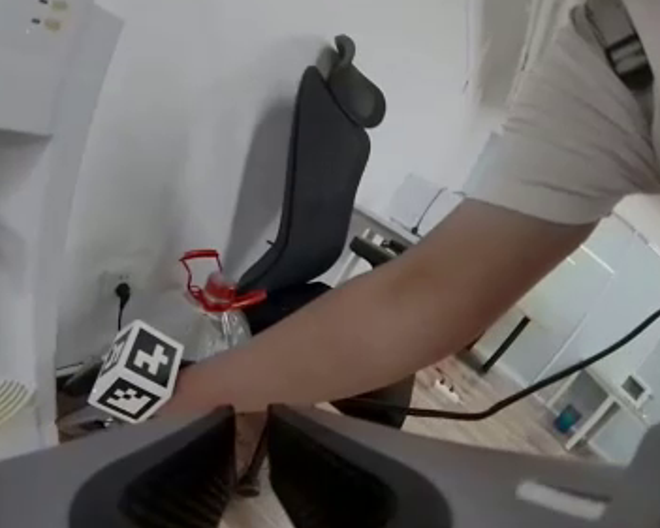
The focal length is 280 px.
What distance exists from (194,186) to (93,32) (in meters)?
0.512

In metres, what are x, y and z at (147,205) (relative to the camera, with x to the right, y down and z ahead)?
(-0.376, -0.128, 0.507)

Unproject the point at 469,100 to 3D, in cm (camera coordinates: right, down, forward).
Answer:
(146.1, -161.4, 264.5)

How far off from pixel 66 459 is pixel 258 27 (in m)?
0.716

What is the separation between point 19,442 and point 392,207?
1.525 meters

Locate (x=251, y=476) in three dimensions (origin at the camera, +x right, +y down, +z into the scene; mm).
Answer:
(-179, 560, 616)

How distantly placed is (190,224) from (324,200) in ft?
1.217

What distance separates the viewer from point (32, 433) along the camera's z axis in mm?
210

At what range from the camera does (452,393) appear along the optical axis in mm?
1955

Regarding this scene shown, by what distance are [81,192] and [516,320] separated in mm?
3670

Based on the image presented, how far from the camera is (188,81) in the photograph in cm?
43.7

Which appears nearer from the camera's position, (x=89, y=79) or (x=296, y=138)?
(x=89, y=79)

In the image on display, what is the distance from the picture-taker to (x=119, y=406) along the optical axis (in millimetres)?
224

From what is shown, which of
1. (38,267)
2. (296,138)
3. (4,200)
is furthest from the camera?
(296,138)

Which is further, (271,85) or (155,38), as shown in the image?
(271,85)

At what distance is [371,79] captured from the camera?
975 mm

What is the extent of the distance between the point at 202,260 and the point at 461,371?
263.7 centimetres

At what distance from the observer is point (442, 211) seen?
51.22 inches

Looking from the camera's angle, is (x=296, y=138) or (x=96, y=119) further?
(x=296, y=138)

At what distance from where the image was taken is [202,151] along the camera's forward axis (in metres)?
0.555

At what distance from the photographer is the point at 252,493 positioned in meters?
0.621

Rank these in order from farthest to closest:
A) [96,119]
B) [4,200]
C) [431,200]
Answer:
1. [431,200]
2. [96,119]
3. [4,200]

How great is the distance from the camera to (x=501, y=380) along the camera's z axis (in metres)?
2.869
